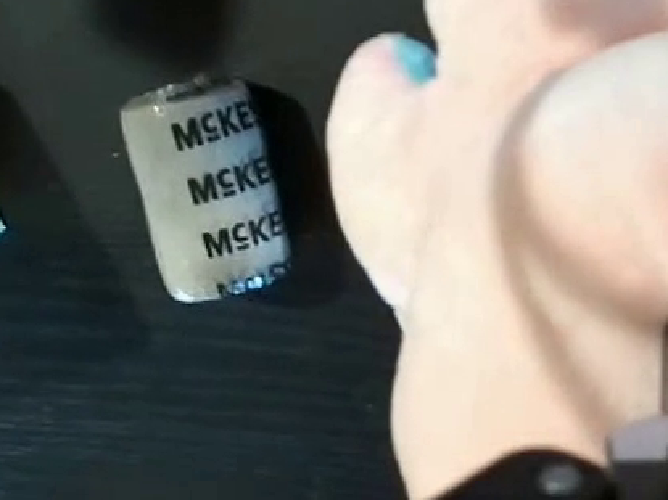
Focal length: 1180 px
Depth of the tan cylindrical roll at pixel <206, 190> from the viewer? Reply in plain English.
Close to 0.463 m.

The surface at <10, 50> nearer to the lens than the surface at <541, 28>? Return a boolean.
false

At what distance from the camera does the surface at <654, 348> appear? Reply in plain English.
Maybe 0.159 m.

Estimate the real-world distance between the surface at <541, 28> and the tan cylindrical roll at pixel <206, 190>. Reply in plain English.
They're about 0.286 m apart.

